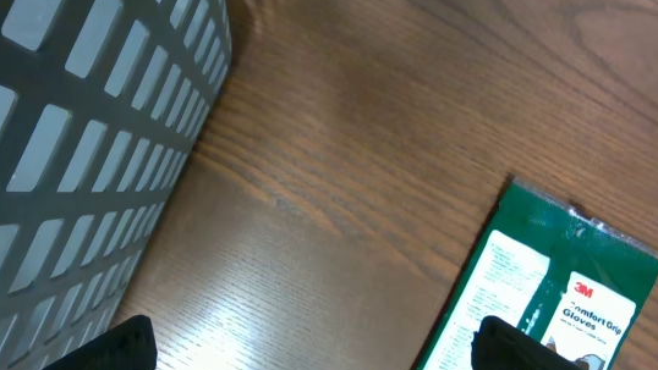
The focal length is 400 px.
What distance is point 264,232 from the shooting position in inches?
12.61

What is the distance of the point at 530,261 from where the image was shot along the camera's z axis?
0.32m

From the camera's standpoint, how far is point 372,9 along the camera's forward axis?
1.097 ft

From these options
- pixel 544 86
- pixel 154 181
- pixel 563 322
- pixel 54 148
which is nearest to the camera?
pixel 54 148

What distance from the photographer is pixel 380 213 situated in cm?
32.6

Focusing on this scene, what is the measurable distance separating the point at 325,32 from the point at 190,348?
282mm

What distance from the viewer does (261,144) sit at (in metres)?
0.32

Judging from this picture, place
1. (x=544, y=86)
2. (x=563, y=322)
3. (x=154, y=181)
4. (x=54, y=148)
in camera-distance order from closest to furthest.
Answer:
(x=54, y=148)
(x=154, y=181)
(x=563, y=322)
(x=544, y=86)

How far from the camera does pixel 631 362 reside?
0.33 m

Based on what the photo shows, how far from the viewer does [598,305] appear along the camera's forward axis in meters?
0.32

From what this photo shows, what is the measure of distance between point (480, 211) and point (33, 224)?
11.91 inches

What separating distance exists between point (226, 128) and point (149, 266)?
12.9 centimetres

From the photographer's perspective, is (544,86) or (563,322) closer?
(563,322)

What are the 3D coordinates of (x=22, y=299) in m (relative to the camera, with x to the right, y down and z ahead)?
(-0.108, 0.040, 0.133)

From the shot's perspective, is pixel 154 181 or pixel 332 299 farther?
pixel 332 299

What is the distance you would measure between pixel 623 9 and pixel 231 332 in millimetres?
425

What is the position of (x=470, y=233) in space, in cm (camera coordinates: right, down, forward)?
(11.6, 4.0, 32.9)

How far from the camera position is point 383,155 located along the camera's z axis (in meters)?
0.33

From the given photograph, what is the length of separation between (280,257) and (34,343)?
18.2 cm

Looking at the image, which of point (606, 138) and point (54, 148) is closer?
point (54, 148)

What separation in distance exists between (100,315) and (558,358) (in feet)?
0.85

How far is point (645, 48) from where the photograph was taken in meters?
0.35

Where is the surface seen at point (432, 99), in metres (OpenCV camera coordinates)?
(0.085, -0.070, 0.333)
